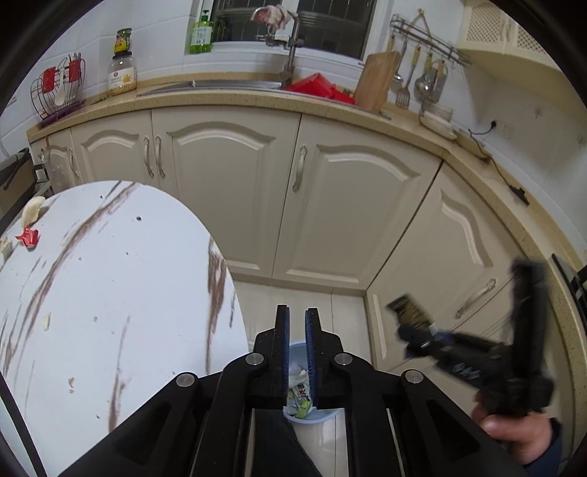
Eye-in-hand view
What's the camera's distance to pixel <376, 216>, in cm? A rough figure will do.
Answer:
73 centimeters
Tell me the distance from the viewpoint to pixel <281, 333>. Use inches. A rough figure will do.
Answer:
4 inches
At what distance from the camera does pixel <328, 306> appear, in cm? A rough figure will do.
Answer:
104 centimeters
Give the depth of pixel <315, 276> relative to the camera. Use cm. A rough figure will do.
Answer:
96 centimeters
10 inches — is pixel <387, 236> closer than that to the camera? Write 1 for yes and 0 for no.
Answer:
0
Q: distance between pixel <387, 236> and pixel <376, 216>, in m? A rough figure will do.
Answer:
0.11 meters
